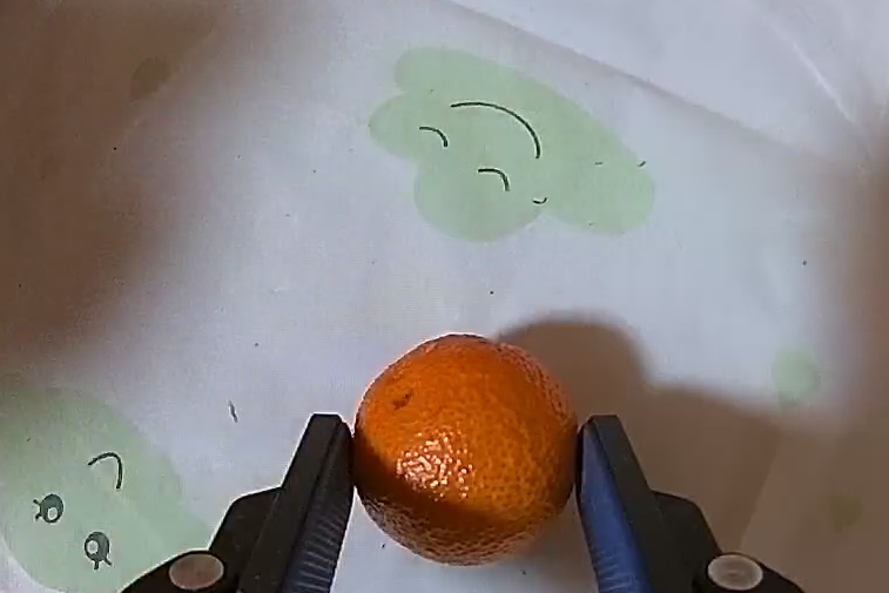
Quick one: is the orange at (462, 431) under 9 cm wide?
A) Yes
B) No
A) Yes
